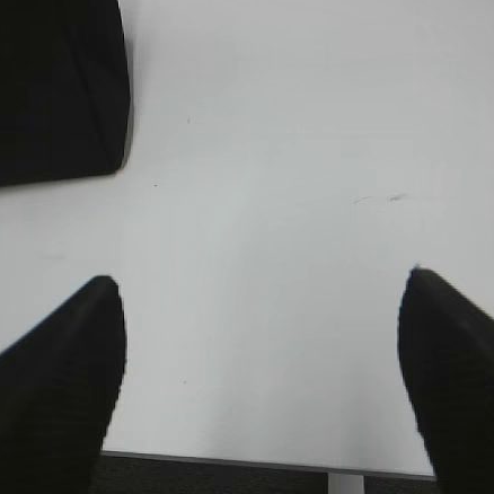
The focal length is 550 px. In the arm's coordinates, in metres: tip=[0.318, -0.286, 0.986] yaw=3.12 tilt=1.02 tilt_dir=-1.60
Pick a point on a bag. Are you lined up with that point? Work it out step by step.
Bag: pixel (20, 64)
Spot straight below the gripper: (253, 473)
Gap right in the image ≈ -0.137 m
Gap up in the image ≈ 0.206 m
Image right, in the arm's axes = (cos(yaw), sin(yaw)) = (cos(3.12), sin(3.12)) = (-1.000, 0.022)
Image up, in the arm's axes = (-sin(yaw), cos(yaw)) = (-0.022, -1.000)
Move = gap right * image right + gap up * image up = -0.137 * (-1.000, 0.022) + 0.206 * (-0.022, -1.000) = (0.132, -0.209) m
Target = tip + move = (0.318, -0.286) + (0.132, -0.209) = (0.450, -0.495) m
Length of the move = sqrt(0.132^2 + (-0.209)^2) = 0.247 m
Lined up (within 0.02 m)? 0.247 >= 0.02, so no
